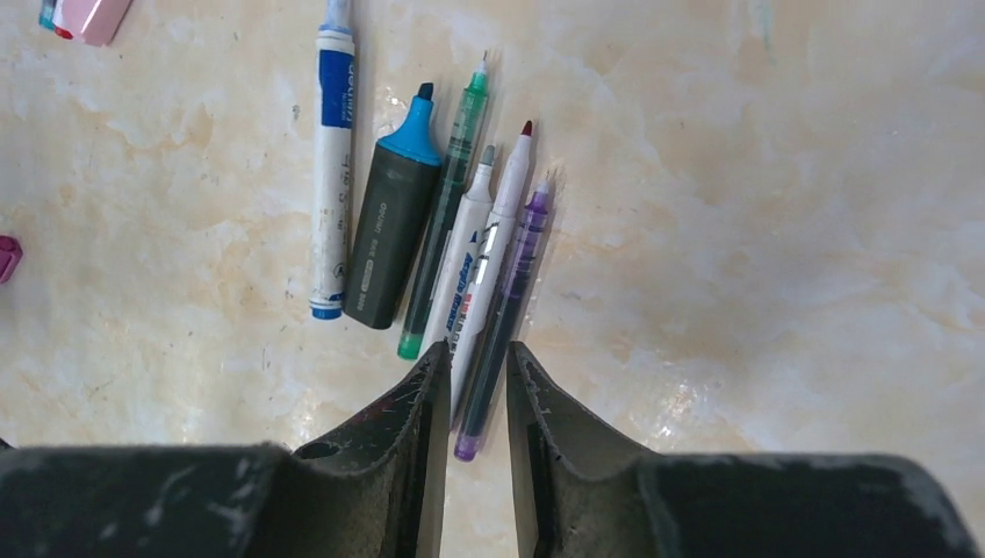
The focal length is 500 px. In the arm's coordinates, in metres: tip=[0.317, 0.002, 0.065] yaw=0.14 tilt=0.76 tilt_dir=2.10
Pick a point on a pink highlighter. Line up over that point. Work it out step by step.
Pink highlighter: pixel (93, 23)
Going straight down, the gripper lands at: (523, 315)
Error right in the image ~ -0.210 m
Error up in the image ~ 0.123 m
Image right, in the arm's axes = (cos(yaw), sin(yaw)) = (cos(0.14), sin(0.14)) = (0.990, 0.140)
Image up, in the arm's axes = (-sin(yaw), cos(yaw)) = (-0.140, 0.990)
Move = error right * image right + error up * image up = -0.210 * (0.990, 0.140) + 0.123 * (-0.140, 0.990) = (-0.225, 0.092) m
Goal = tip + move = (0.317, 0.002) + (-0.225, 0.092) = (0.092, 0.094) m
Length of the move = sqrt((-0.225)**2 + 0.092**2) = 0.243 m
Lined up before moving (within 0.02 m)? 0.243 >= 0.02, so no
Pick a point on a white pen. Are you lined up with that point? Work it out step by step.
White pen: pixel (501, 223)
Going straight down, the gripper lands at: (523, 315)
Error right in the image ~ -0.008 m
Error up in the image ~ 0.034 m
Image right, in the arm's axes = (cos(yaw), sin(yaw)) = (cos(0.14), sin(0.14)) = (0.990, 0.140)
Image up, in the arm's axes = (-sin(yaw), cos(yaw)) = (-0.140, 0.990)
Move = error right * image right + error up * image up = -0.008 * (0.990, 0.140) + 0.034 * (-0.140, 0.990) = (-0.013, 0.033) m
Goal = tip + move = (0.317, 0.002) + (-0.013, 0.033) = (0.304, 0.035) m
Length of the move = sqrt((-0.013)**2 + 0.033**2) = 0.035 m
Lined up (within 0.02 m)? 0.035 >= 0.02, so no
